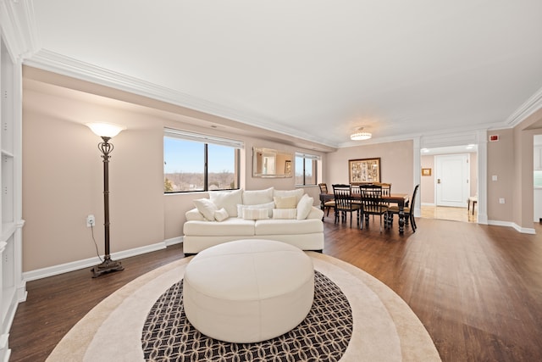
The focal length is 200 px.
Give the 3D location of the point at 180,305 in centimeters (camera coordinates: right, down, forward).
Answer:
(-80, 111, 182)

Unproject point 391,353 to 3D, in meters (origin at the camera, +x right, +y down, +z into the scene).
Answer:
(0.77, 1.10, 1.31)

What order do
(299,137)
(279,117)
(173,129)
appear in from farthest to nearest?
(299,137) → (279,117) → (173,129)

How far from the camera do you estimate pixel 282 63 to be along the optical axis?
231cm

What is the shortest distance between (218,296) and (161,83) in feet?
9.00

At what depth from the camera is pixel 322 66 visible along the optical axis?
2377 mm

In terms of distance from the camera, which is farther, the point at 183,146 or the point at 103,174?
the point at 183,146

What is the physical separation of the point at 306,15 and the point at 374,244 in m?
3.36

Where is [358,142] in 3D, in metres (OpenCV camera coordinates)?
(2.98, -1.30, 6.96)

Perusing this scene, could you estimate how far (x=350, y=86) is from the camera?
2871 mm

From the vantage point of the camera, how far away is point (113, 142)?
292cm

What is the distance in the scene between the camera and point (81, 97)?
2.55 m

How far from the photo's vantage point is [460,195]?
7.64 meters

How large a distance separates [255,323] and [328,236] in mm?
2818

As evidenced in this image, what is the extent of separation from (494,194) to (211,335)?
6789 millimetres

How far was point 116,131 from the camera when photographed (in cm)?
255

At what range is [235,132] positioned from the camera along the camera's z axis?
4352 mm

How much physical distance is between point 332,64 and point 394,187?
533 cm

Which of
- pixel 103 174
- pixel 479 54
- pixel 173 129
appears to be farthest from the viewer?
pixel 173 129

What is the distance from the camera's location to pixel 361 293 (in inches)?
78.0

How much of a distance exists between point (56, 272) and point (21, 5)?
267cm

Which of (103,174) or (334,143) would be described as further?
(334,143)
